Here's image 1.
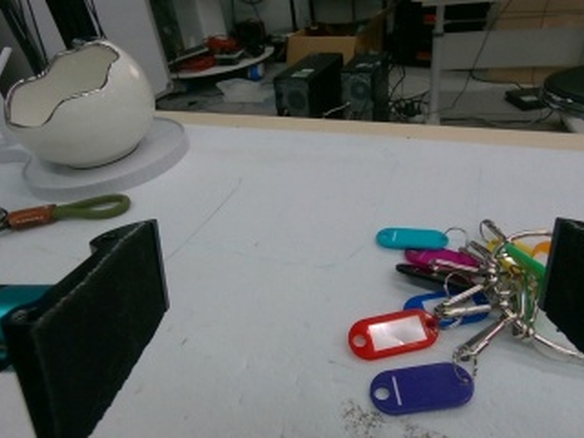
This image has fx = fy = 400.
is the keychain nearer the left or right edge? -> left
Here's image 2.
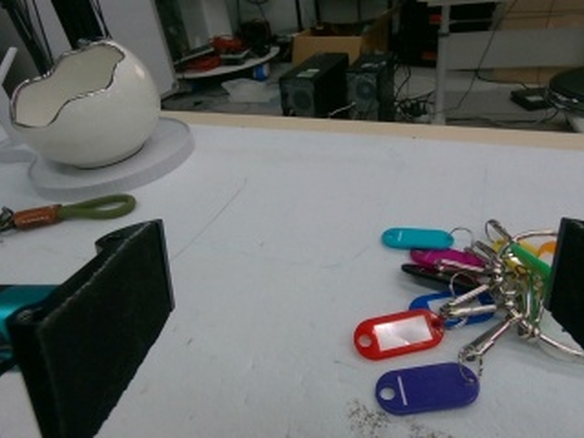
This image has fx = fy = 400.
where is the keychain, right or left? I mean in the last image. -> left
